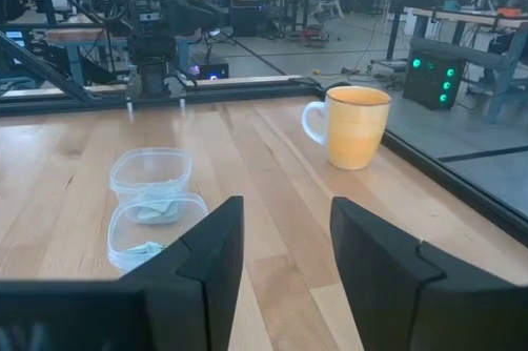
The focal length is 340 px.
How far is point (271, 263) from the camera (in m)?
0.33
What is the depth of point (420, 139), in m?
3.08
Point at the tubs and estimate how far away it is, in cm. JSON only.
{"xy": [150, 172], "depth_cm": 41.4}
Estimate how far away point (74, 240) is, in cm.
35.6
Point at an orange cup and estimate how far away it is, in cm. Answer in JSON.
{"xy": [357, 125], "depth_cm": 45.8}
